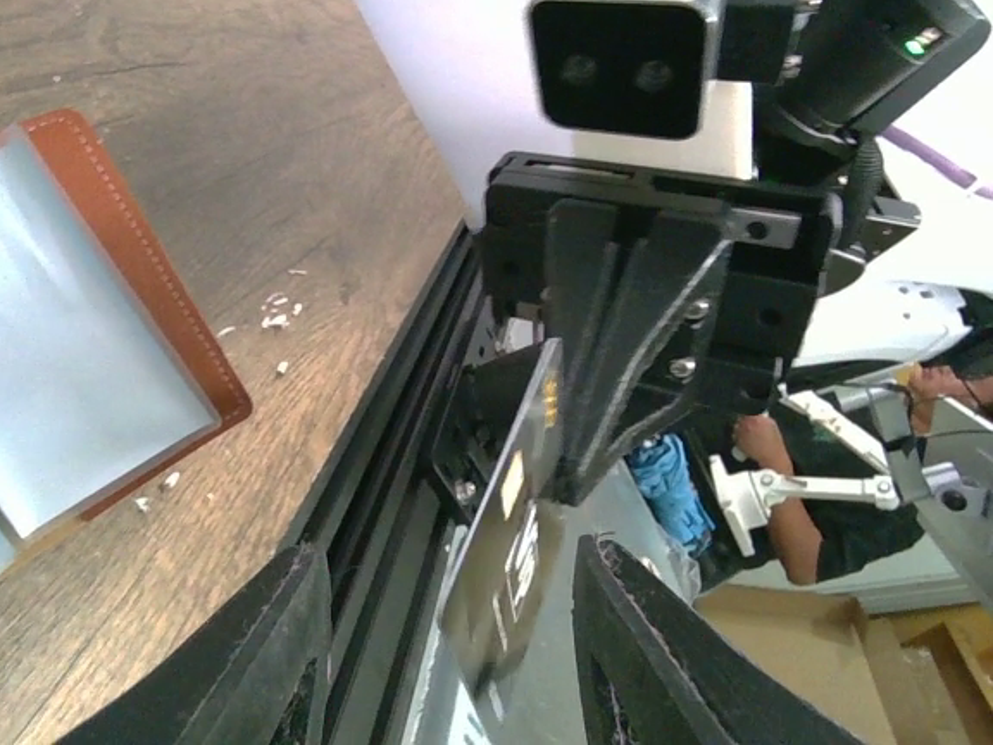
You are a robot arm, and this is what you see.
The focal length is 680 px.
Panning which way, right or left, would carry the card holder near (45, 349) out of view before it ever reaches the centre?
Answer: right
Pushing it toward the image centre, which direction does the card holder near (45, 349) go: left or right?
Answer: right
